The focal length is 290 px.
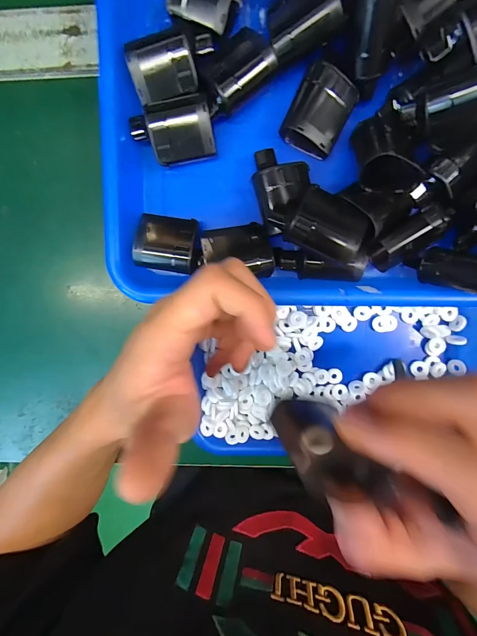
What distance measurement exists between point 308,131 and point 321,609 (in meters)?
0.330

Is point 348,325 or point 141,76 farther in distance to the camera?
point 348,325

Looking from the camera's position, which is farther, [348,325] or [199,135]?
[348,325]

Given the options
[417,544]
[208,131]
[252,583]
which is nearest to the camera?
[417,544]

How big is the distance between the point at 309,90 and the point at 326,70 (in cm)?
1.4

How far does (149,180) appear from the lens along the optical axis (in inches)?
8.43

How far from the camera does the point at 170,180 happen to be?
0.218 metres

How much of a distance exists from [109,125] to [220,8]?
0.330ft

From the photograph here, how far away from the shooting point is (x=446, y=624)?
21.3 cm

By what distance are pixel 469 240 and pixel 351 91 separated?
0.400 ft

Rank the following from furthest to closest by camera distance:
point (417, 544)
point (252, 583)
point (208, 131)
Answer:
point (252, 583) > point (208, 131) > point (417, 544)

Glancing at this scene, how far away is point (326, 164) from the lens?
0.681 feet

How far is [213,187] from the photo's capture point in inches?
8.77

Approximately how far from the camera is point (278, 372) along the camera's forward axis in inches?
9.56

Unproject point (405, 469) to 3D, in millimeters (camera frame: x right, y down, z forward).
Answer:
(56, 51, 97)

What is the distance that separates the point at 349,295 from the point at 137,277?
5.84 inches

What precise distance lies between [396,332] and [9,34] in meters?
0.411

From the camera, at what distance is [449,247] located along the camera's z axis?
0.633 ft

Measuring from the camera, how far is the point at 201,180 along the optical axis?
220 millimetres

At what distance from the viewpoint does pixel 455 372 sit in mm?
244

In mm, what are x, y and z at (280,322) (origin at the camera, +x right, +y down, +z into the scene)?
(36, 4, 247)

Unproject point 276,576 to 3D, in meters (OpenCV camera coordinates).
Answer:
(0.030, 0.203, 0.227)

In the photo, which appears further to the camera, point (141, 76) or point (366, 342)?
point (366, 342)
